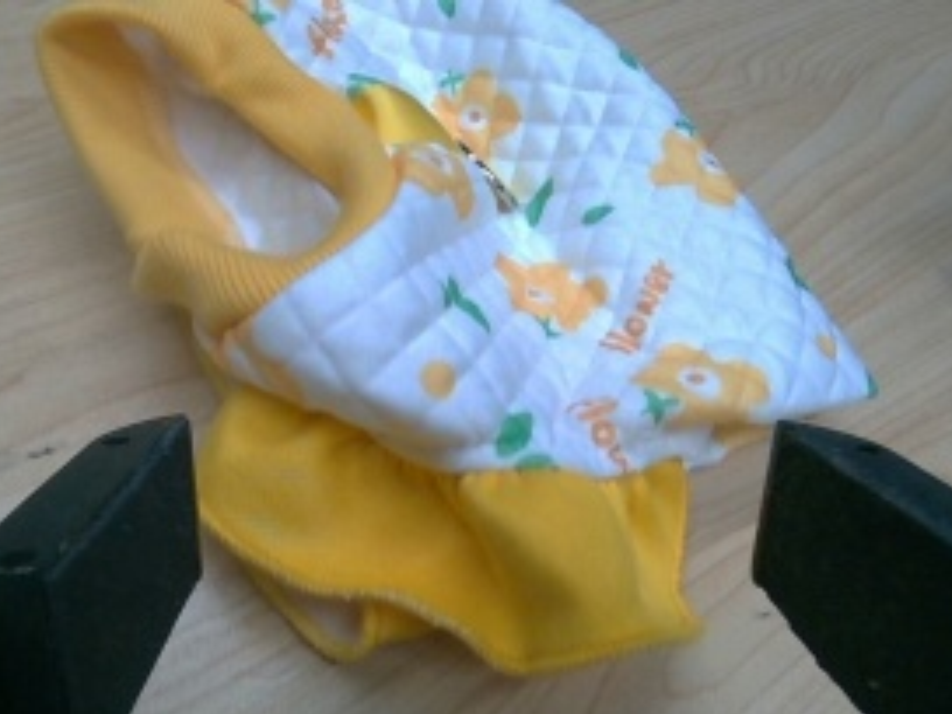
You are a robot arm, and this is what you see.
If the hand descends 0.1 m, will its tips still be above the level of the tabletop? No
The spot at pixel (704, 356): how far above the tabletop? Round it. It's 0.03 m up.
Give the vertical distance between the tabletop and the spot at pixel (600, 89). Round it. It's 0.03 m up.
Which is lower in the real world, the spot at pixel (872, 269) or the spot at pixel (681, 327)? The spot at pixel (872, 269) is lower.
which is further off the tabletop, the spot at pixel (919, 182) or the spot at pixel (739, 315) It's the spot at pixel (739, 315).
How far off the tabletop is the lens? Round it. It's 0.14 m up.
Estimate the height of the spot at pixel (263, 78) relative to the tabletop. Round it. It's 0.04 m up.
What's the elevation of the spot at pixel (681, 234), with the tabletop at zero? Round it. Its height is 0.03 m.
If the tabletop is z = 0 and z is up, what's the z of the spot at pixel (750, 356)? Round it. It's 0.03 m up.
